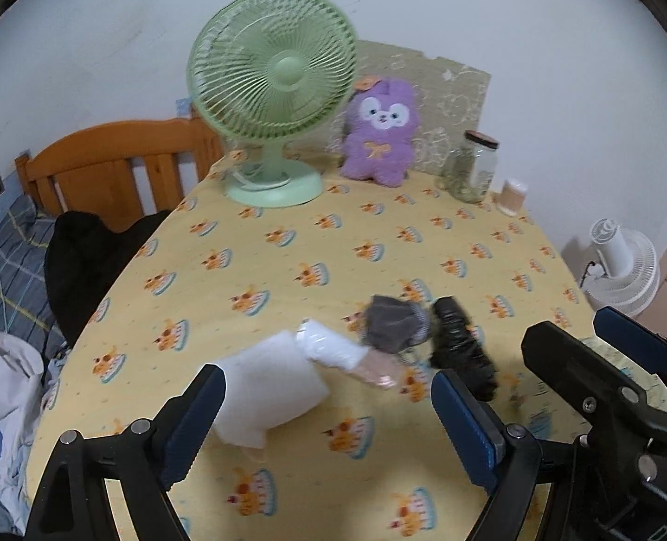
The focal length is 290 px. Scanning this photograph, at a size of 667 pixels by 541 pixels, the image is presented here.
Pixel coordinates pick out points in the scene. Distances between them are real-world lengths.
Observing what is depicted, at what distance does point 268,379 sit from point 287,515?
10.5 cm

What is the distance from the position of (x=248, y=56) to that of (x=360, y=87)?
29.1 cm

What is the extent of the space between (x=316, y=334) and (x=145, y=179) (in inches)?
27.64

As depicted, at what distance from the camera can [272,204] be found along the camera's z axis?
1.386 feet

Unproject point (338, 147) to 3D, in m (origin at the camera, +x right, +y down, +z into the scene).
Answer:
(0.012, -0.271, 0.590)

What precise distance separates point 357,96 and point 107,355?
561 mm

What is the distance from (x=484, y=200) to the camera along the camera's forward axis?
0.550m

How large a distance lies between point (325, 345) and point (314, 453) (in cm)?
9.0

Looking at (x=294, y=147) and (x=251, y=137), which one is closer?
(x=251, y=137)

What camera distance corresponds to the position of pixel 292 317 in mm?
271

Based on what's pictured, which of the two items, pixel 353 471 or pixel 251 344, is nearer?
pixel 353 471

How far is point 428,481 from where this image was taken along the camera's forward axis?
0.163 meters

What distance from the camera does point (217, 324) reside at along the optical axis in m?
0.254

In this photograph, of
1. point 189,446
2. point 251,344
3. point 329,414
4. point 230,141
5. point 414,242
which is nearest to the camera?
point 189,446

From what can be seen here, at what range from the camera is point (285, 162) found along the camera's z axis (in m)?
0.511

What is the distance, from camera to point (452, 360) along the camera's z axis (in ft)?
0.744

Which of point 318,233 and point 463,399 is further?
point 318,233

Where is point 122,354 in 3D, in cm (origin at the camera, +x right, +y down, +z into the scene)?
(-20.4, 7.7, 21.2)

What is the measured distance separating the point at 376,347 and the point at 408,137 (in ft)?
1.339

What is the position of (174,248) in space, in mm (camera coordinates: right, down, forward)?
(-208, -32, 333)

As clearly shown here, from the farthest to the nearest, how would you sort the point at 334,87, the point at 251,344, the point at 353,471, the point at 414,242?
the point at 414,242 → the point at 334,87 → the point at 251,344 → the point at 353,471

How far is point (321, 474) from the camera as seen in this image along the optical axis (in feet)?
0.543

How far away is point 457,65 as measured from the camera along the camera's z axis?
0.433 m
